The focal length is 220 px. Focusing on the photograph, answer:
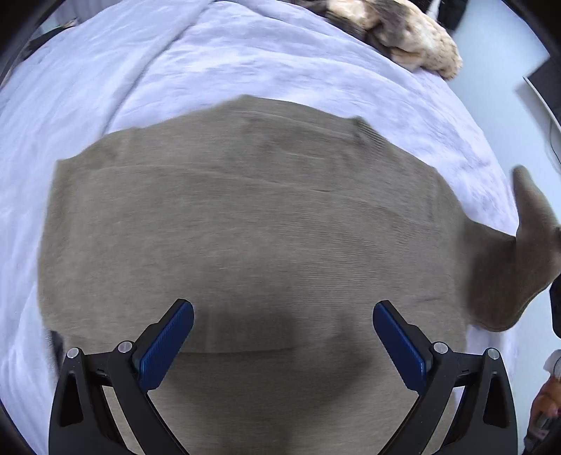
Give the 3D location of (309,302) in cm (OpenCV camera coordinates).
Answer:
(1.8, 4.2, 13.7)

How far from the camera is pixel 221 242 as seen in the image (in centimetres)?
13.5

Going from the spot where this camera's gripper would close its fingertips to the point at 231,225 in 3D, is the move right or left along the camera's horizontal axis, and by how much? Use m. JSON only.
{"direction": "left", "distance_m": 0.032}

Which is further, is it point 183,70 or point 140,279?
point 183,70

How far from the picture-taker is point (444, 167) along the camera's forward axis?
207mm

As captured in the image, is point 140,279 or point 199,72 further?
point 199,72

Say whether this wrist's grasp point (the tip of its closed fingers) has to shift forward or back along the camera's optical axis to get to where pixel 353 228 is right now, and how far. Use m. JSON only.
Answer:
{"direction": "forward", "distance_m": 0.028}

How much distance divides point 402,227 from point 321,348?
0.122 m

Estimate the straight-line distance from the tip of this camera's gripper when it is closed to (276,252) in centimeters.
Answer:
2.8

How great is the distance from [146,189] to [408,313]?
22.6 centimetres

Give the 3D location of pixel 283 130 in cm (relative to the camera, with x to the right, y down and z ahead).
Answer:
(0.2, -9.1, 16.6)

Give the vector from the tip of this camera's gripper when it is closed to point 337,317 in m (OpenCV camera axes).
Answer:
(0.039, 0.020, 0.008)

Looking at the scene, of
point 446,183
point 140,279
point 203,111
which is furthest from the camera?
point 446,183

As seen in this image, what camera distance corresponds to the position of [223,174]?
5.75 inches

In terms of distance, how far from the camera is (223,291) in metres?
0.127

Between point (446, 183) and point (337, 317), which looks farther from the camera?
point (446, 183)

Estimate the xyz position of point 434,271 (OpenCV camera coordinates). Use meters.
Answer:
(0.144, 0.031, 0.167)

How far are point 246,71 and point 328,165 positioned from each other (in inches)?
5.69

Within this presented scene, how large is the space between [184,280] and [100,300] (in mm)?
66

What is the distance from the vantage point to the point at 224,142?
0.498 feet

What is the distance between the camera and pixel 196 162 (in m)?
0.143

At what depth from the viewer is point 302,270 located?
142 millimetres

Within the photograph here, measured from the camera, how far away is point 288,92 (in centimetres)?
18.3

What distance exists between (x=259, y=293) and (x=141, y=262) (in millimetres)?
80

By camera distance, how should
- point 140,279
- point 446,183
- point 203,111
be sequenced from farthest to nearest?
point 446,183 > point 203,111 > point 140,279

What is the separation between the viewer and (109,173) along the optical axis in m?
0.131

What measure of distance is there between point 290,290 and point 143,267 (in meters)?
0.097
